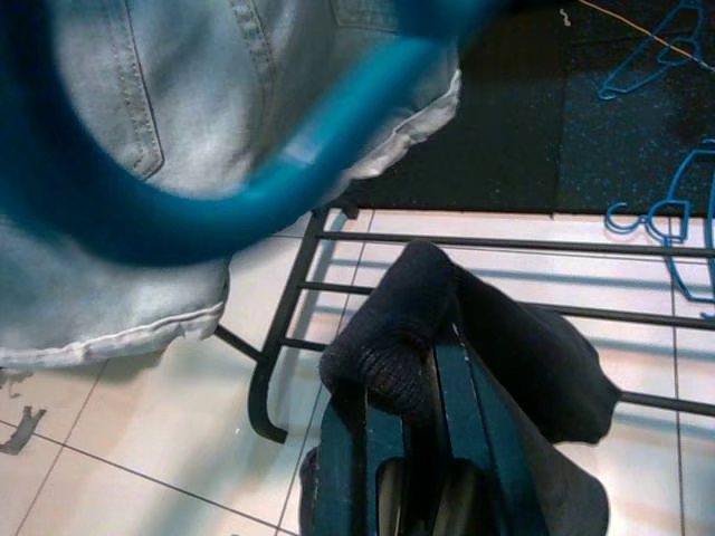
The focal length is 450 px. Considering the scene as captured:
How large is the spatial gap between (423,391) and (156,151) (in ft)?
0.648

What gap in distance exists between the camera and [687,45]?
0.831m

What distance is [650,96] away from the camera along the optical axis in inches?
31.78

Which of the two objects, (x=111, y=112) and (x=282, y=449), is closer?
(x=111, y=112)

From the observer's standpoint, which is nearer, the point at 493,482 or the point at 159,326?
the point at 493,482

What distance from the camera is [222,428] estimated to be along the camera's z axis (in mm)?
788

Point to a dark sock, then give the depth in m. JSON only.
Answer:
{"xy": [446, 324], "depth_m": 0.086}

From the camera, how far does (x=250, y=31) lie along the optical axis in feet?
0.741

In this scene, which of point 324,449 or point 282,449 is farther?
point 282,449

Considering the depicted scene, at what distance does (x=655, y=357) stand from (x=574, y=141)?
41.2cm

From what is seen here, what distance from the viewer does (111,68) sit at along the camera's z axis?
19.3 cm

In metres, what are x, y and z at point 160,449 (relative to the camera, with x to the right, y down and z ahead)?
(-0.361, 0.346, 0.818)

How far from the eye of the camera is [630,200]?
723 millimetres

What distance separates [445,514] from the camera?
0.218 feet

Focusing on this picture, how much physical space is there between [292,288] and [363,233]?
16.7cm

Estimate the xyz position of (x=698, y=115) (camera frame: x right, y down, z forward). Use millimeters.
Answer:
(561, -236, 750)

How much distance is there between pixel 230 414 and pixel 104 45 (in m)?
0.718

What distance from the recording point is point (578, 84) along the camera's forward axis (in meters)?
0.901
